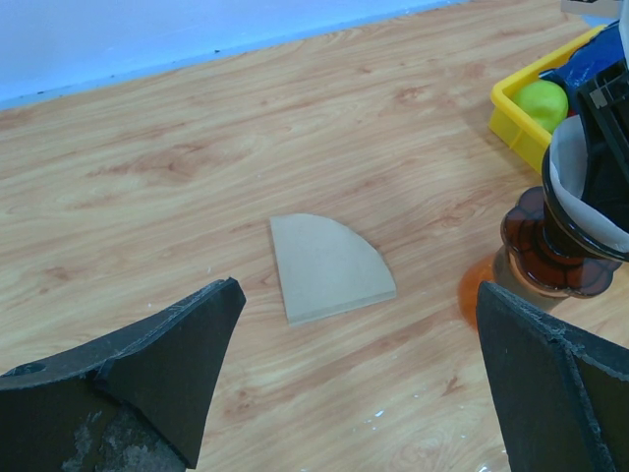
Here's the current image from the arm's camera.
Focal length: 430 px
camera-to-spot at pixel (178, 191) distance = 49.2 cm
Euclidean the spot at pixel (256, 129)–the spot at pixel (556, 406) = 49.7 cm
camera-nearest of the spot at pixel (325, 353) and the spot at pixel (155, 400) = the spot at pixel (155, 400)
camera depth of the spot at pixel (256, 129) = 53.6 cm
